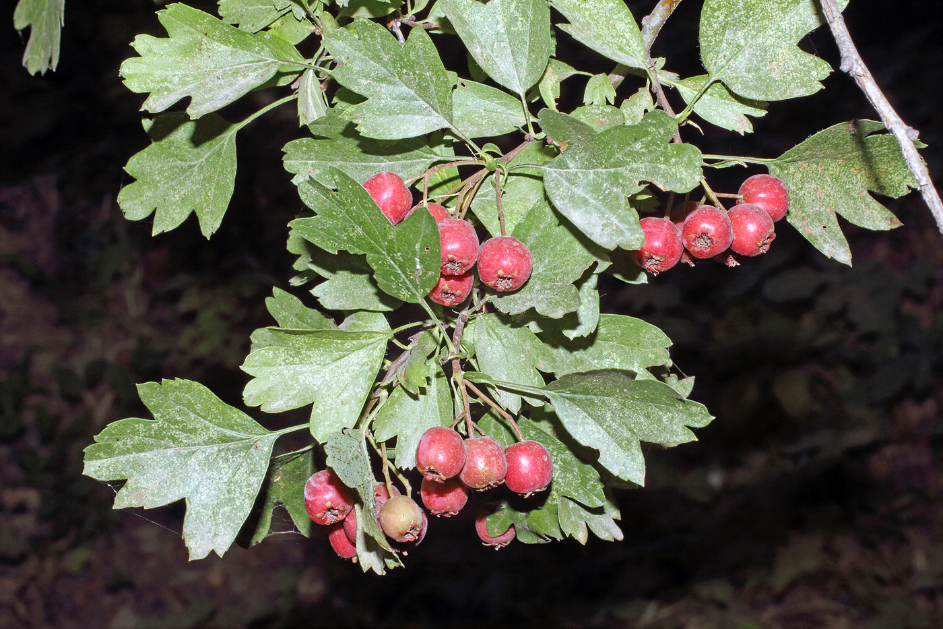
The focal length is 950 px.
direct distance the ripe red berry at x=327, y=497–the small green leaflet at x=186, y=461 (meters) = 0.033
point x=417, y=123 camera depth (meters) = 0.189
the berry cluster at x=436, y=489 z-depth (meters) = 0.199
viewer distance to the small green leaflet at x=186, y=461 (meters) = 0.207
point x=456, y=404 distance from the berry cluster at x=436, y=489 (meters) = 0.018
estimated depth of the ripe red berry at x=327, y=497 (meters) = 0.201
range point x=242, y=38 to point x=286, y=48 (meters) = 0.010
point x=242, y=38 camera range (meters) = 0.198
